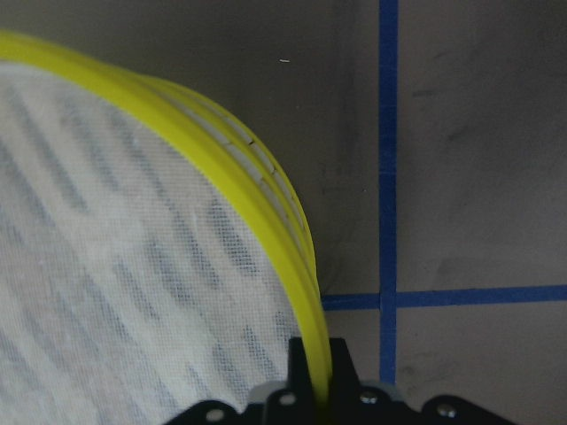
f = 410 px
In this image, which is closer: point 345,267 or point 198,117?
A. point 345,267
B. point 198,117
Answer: B. point 198,117
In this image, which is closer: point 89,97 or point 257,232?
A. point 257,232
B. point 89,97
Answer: A. point 257,232
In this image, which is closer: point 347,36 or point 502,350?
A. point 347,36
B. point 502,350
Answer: A. point 347,36
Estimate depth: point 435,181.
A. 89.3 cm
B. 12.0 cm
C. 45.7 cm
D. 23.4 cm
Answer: D. 23.4 cm
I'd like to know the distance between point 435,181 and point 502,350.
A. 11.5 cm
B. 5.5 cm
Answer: A. 11.5 cm
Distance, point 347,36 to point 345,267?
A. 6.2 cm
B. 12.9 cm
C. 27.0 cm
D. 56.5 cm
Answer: B. 12.9 cm
